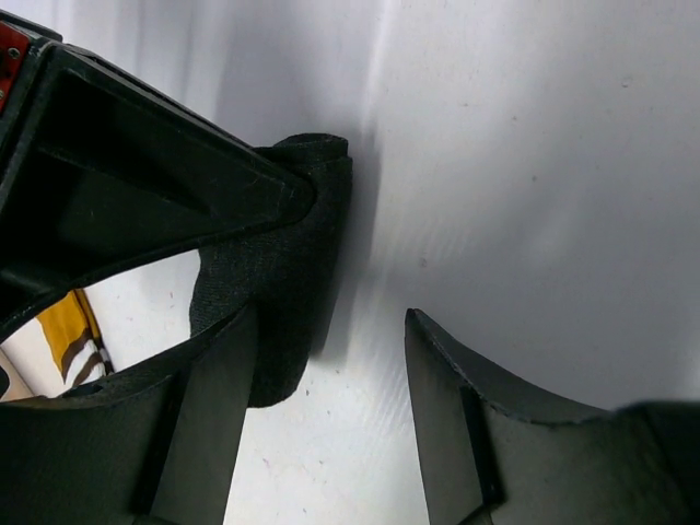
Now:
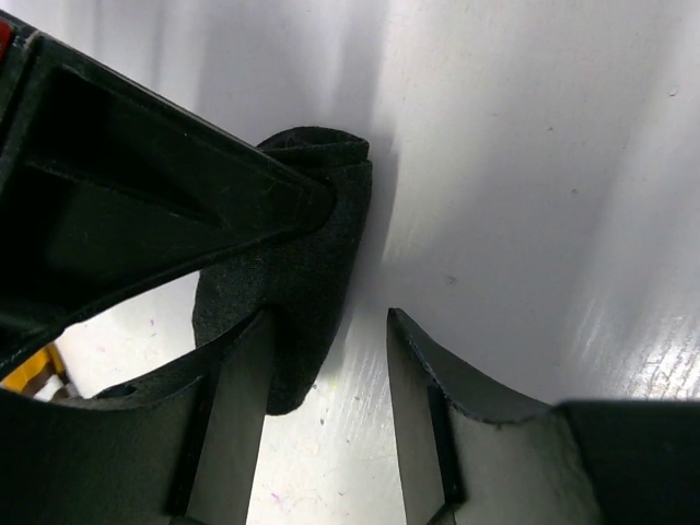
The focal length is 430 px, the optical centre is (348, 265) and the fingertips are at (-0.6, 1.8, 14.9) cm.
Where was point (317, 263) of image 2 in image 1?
[297, 245]
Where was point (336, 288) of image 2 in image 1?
[318, 270]
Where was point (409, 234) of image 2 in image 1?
[392, 223]
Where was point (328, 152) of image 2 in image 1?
[309, 149]
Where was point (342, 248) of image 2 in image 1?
[322, 234]
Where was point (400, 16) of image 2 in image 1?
[388, 16]
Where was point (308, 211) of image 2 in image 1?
[290, 204]
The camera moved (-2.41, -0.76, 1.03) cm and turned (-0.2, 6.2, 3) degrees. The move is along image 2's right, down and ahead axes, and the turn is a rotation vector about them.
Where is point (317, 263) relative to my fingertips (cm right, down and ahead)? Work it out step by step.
Same point in image 1: (297, 245)
Lens distortion: small
Corrected for the turn = (297, 245) rotated by (0.2, -6.2, -3) degrees = (248, 247)
Parallax in x = 248 − 317 = -69 px
Pixels from centre = 248 − 348 = -100 px
Depth = (focal length × move right − pixels from centre × move ahead) / parallax = (430 × (-2.41) − (-100) × 1.03) / (-69) = (-1036.3 − (-103)) / (-69) = -933.3 / (-69) = 13.5 cm
Right of the camera = (x − centre x) × depth / focal length = (317 − 348) × 13.5 / 430 = -1.0 cm
Down from the camera = (y − centre y) × depth / focal length = (263 − 265) × 13.5 / 430 = -0.1 cm
Offset = (right, down, depth) − fingertips = (-1.0, -0.1, 13.5) − (-0.6, 1.8, 14.9) = (-0.4, -1.9, -1.4) cm
Would closing now pinch that exact spot? no
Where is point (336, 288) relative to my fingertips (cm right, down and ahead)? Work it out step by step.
Same point in image 1: (318, 270)
Lens distortion: small
Corrected for the turn = (318, 270) rotated by (0.2, -6.2, -3) degrees = (271, 271)
Parallax in x = 271 − 336 = -65 px
Pixels from centre = 271 − 348 = -77 px
Depth = (focal length × move right − pixels from centre × move ahead) / parallax = (430 × (-2.41) − (-77) × 1.03) / (-65) = (-1036.3 − (-79.31)) / (-65) = -956.99 / (-65) = 14.7 cm
Right of the camera = (x − centre x) × depth / focal length = (336 − 348) × 14.7 / 430 = -0.4 cm
Down from the camera = (y − centre y) × depth / focal length = (288 − 265) × 14.7 / 430 = 0.8 cm
Offset = (right, down, depth) − fingertips = (-0.4, 0.8, 14.7) − (-0.6, 1.8, 14.9) = (0.2, -1.0, -0.2) cm
Would closing now pinch that exact spot? maybe
